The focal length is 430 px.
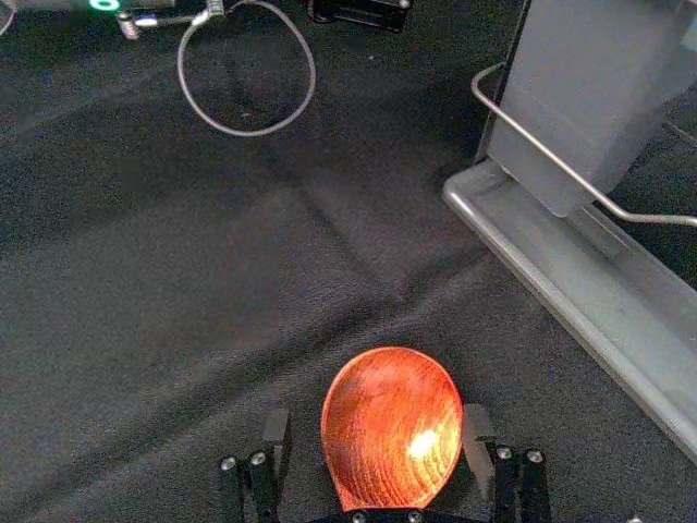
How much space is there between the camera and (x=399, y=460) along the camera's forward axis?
0.604ft

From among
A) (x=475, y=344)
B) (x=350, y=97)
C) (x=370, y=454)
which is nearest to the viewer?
(x=370, y=454)

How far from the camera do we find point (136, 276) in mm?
259

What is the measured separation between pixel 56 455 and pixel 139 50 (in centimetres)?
34.1

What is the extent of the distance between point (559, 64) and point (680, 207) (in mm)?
174

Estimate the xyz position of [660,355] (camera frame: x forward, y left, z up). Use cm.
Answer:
(21.7, -15.9, -4.8)

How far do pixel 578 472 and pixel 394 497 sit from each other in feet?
0.292

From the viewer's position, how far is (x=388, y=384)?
7.83 inches

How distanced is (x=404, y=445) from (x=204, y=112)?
284 millimetres

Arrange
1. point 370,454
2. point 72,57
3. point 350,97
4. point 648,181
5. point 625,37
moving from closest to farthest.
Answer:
point 625,37 → point 370,454 → point 648,181 → point 350,97 → point 72,57

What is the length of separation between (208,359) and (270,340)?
0.112 ft

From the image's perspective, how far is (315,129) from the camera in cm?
32.2

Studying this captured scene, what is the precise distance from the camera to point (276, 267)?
10.20 inches

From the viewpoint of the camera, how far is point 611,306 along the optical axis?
0.232 metres

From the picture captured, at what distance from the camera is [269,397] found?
0.717ft

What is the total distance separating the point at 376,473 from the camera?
0.182 metres

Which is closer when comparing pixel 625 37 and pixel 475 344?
pixel 625 37

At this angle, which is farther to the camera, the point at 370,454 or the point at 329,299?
the point at 329,299

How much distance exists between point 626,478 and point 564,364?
55 mm

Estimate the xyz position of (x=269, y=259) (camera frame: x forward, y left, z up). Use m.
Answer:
(0.263, 0.048, 0.002)

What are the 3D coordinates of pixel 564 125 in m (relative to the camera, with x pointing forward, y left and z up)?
(0.188, -0.096, 0.060)

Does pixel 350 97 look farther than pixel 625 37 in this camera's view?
Yes

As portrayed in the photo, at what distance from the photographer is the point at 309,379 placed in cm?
22.3
